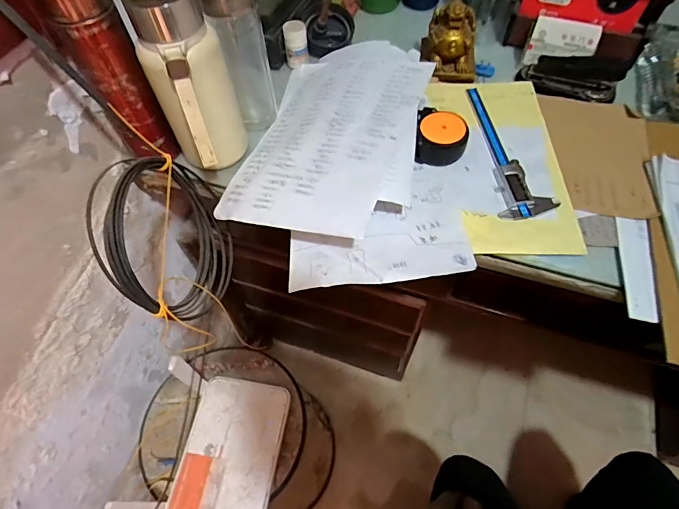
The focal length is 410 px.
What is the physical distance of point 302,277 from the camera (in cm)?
46.1

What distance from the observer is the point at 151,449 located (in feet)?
2.250

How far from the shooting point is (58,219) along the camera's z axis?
0.499m

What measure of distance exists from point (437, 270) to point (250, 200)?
0.231 meters

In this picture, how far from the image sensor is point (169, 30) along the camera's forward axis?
40.1 centimetres

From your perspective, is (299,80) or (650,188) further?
(299,80)

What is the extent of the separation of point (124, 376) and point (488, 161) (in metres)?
0.670

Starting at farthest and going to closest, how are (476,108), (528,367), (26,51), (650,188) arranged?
(528,367)
(476,108)
(650,188)
(26,51)

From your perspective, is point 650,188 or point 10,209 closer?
point 10,209

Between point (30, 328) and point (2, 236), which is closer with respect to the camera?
point (2, 236)

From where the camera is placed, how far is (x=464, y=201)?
1.594 feet

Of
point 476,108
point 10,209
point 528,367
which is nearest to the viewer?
point 10,209

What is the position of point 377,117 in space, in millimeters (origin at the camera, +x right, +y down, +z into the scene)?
(46, -167, 496)

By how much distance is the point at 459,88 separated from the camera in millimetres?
584

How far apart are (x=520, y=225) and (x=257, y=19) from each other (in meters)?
0.388

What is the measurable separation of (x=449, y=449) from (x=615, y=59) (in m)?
0.932

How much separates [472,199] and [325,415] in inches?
31.49

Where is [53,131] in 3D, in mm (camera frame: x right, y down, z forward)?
(-323, -139, 460)

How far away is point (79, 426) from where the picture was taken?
613mm

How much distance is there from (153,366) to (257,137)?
0.486 m

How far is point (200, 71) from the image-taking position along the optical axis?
16.52 inches

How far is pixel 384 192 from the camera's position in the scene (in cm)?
44.4

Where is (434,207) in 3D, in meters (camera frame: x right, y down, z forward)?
(0.113, -0.055, 0.482)
